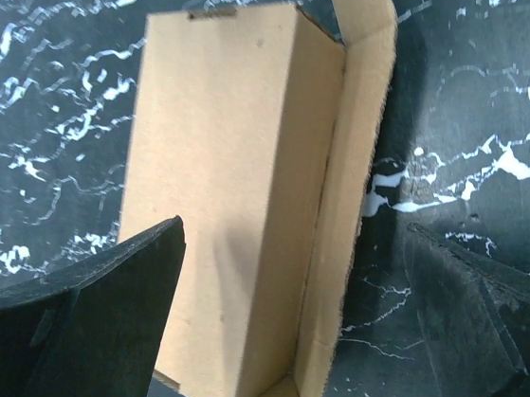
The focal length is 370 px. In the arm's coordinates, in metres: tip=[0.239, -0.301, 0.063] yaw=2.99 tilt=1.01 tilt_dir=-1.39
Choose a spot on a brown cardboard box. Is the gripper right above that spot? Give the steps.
Brown cardboard box: pixel (258, 112)
Going straight down, the gripper lands at: (325, 228)
Gap right in the image ~ -0.016 m
Gap up in the image ~ 0.050 m
Image right, in the arm's axes = (cos(yaw), sin(yaw)) = (cos(2.99), sin(2.99)) = (-0.989, 0.151)
Image up, in the arm's axes = (-sin(yaw), cos(yaw)) = (-0.151, -0.989)
Move = gap right * image right + gap up * image up = -0.016 * (-0.989, 0.151) + 0.050 * (-0.151, -0.989) = (0.008, -0.052) m
New position = tip + move = (0.239, -0.301) + (0.008, -0.052) = (0.247, -0.353) m
Length of the move = sqrt(0.008**2 + (-0.052)**2) = 0.053 m
Lined up (within 0.02 m)? 0.053 >= 0.02, so no
